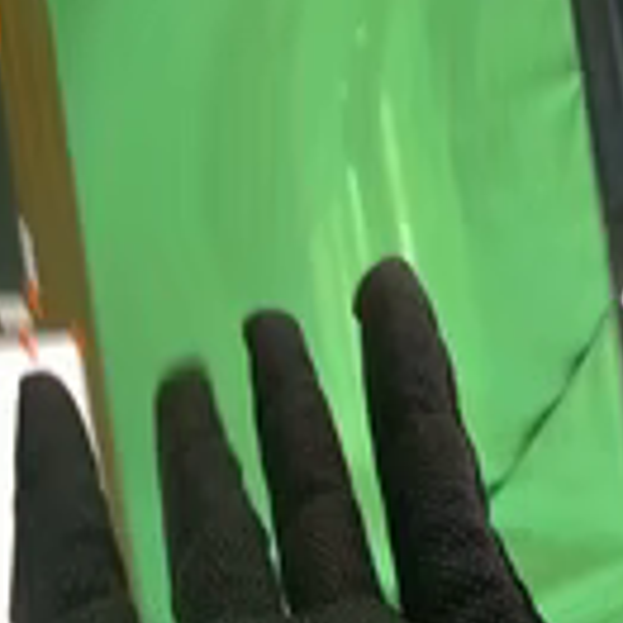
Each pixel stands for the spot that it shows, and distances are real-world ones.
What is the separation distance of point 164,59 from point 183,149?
128mm

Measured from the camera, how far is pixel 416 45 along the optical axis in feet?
4.483

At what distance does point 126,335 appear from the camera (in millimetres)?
1301

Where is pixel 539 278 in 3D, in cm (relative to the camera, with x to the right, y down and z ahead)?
(60.3, -5.0, 141.8)

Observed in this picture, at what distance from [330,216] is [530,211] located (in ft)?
1.744

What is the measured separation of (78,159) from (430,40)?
2.893 feet

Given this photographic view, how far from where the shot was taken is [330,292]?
136.0 cm

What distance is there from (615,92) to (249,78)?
2006 millimetres

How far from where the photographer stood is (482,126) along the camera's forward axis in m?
1.393

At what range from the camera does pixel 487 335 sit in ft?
4.622

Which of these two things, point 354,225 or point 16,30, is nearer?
point 16,30

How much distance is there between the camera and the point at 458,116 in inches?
54.55

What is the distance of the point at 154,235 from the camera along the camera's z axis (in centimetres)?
129.5

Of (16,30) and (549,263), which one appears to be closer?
(16,30)

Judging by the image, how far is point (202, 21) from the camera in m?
1.292

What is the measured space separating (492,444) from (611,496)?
344 millimetres

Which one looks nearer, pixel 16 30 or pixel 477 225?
pixel 16 30

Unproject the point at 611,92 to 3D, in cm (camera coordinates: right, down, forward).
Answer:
(141.6, -58.2, 252.2)

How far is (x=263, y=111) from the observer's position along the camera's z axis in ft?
4.339

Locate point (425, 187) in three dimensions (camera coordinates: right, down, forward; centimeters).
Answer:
(29.3, -17.9, 138.2)

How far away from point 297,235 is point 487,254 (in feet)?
1.640
